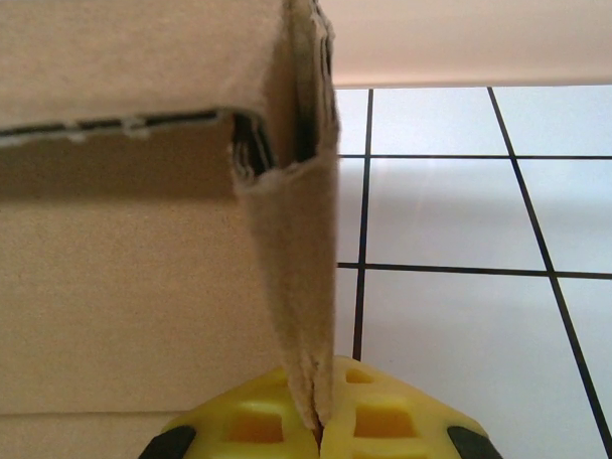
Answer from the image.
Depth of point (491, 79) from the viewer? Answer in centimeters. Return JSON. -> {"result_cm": 35.7}
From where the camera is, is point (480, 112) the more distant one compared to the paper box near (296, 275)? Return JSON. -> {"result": true}
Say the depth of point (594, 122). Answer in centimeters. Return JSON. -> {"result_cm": 29.0}
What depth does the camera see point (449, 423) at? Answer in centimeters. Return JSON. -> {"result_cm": 6.3}
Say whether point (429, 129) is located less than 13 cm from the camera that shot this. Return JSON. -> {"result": false}
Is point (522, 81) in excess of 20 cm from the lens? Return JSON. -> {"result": true}
